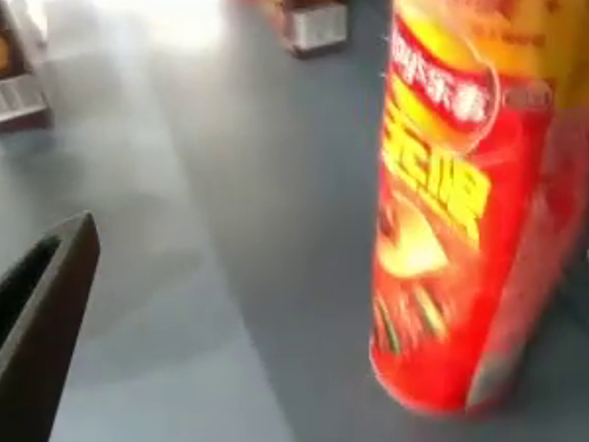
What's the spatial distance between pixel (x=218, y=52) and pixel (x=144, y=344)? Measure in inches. Approx. 11.1in
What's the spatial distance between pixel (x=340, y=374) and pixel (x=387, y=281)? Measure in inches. Approx. 3.0in
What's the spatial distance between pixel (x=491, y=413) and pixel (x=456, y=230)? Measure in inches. Approx. 5.0in
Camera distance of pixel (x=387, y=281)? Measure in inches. Approx. 10.1in
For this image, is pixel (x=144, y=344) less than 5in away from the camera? No
